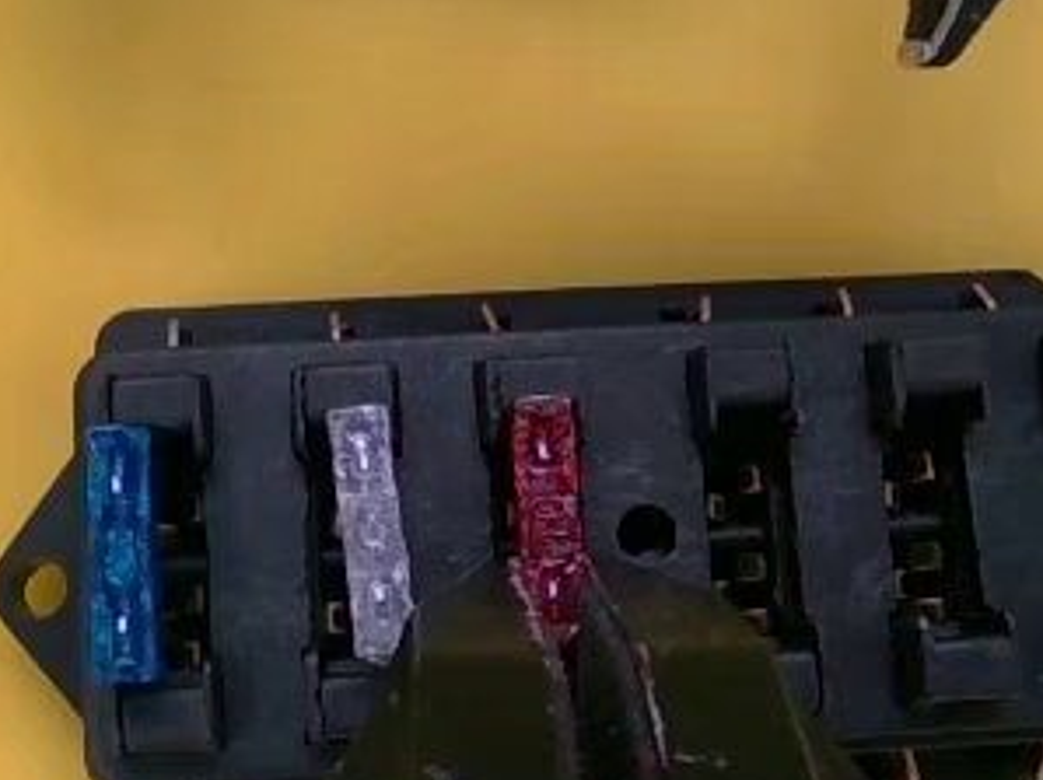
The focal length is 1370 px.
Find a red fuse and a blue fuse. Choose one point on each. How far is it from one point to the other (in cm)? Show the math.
Red fuse: pixel (544, 421), depth ≈ 10.9 cm
Blue fuse: pixel (124, 491), depth ≈ 10.6 cm
Gap in the image plane ≈ 3.3 cm
Depth gap = 10.9 − 10.6 = 0.3 cm
Straight-line distance = √(gap in the image plane² + depth gap²) = √(3.3² + 0.3²) = 3.3 cm
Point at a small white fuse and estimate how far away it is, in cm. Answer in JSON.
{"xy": [365, 473], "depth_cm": 10.8}
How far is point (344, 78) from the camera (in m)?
0.14
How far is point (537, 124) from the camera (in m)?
0.14
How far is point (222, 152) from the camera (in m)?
0.14
